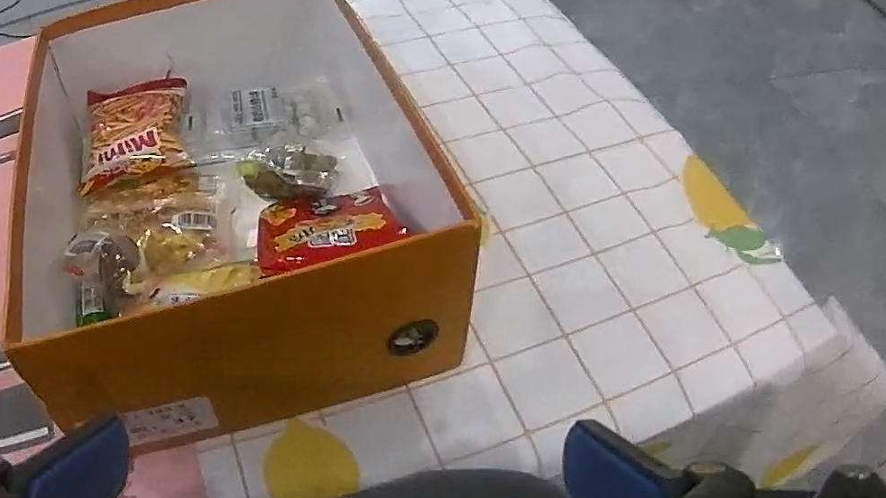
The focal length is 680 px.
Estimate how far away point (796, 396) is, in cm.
36.0
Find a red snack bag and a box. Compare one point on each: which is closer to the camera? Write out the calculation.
Red snack bag: pixel (301, 235), depth: about 37.9 cm
Box: pixel (341, 329), depth: about 30.0 cm
Depths: 30.0 < 37.9
Closer to the camera: box
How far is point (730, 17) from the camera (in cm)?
134.4
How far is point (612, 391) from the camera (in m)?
0.332
